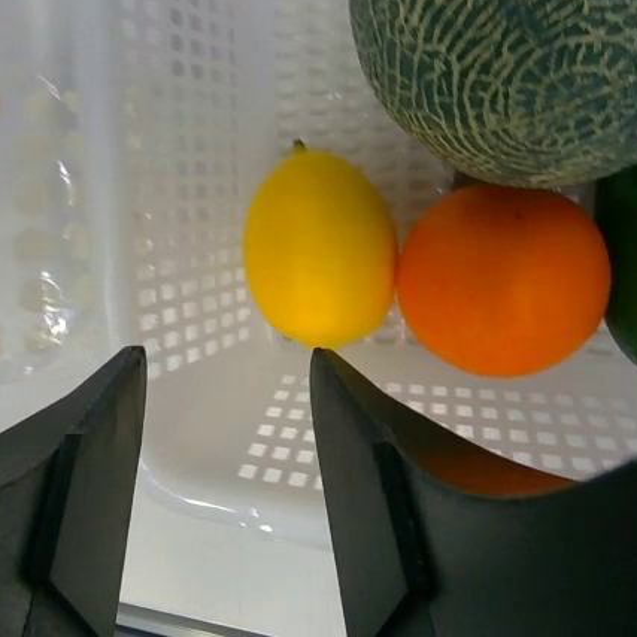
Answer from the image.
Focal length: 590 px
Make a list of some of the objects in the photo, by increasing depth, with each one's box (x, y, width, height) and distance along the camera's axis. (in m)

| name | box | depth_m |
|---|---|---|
| orange fruit | [397, 185, 213, 192] | 0.202 |
| yellow lemon | [243, 143, 155, 205] | 0.231 |

